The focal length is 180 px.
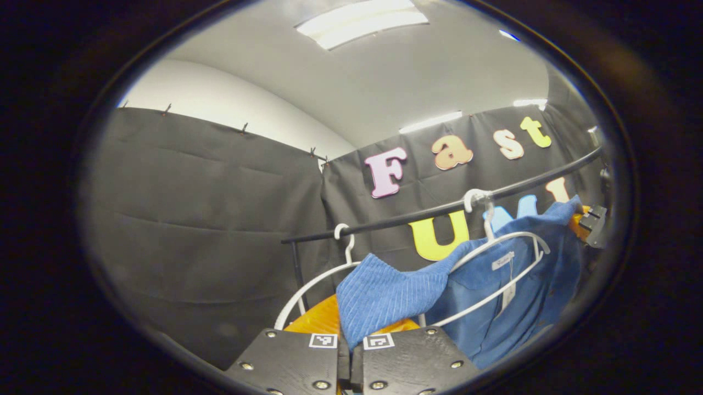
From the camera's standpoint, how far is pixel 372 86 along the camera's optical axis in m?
2.00

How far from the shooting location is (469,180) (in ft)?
2.79

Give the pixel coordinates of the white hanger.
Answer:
[491, 244]

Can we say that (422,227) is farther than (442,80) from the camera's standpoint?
No

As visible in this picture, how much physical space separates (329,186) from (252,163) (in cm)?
62.0

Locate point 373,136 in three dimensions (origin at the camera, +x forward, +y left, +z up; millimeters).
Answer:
(3124, -438, 1368)

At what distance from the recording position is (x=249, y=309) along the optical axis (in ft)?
2.01

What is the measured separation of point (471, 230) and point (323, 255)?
90.7 centimetres

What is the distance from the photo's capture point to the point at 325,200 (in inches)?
52.06

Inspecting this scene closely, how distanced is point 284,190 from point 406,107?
2431 millimetres

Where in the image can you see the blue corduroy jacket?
[384,293]

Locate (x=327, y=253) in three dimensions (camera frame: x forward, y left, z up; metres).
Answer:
(1.107, 0.153, -0.399)

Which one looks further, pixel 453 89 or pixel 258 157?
pixel 453 89

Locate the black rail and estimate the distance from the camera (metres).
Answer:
[439, 210], 0.281 metres

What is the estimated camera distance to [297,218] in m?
1.09

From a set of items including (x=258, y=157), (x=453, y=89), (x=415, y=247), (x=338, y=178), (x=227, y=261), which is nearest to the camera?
(x=227, y=261)

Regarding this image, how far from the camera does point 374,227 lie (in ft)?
1.14

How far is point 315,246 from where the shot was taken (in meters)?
1.07

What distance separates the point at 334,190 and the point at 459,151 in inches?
37.38

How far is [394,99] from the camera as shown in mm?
2218
